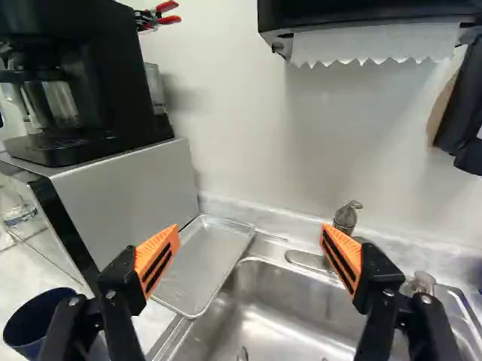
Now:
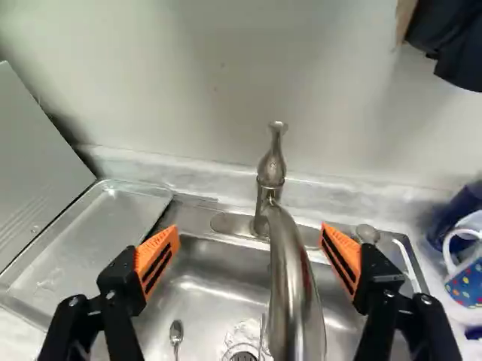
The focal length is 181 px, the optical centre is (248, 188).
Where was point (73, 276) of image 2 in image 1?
[189, 277]
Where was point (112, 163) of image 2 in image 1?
[214, 204]
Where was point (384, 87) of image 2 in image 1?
[423, 171]
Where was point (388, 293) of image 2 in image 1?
on the gripper
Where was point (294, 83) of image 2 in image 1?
[360, 165]
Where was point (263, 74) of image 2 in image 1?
[340, 158]
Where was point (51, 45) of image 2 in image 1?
[211, 132]
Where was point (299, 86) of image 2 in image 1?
[364, 166]
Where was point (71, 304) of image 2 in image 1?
on the gripper
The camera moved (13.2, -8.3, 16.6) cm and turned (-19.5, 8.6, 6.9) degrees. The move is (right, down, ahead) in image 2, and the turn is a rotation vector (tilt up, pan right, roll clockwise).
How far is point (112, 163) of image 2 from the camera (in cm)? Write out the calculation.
In image 1: (214, 204)
Lens distortion: small
Without the rotation = (214, 204) rotated by (19.5, -8.6, -6.9) degrees = (182, 147)
Disparity in x = 182 - 112 = 70 px
Pixels from centre = 182 - 248 = -66 px
Depth = (focal length * move right - pixels from centre * move ahead) / disparity = (181 * 13.2 - (-66) * 16.6) / 70 = (2389.2 - (-1095.6)) / 70 = 3484.8 / 70 = 49.8 cm
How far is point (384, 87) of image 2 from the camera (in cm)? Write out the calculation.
In image 1: (423, 171)
Lens distortion: small
Without the rotation = (423, 171) rotated by (19.5, -8.6, -6.9) degrees = (385, 91)
Disparity in y = 91 - 87 = 4 px, too small to triangulate
Depth: about 26.5 cm
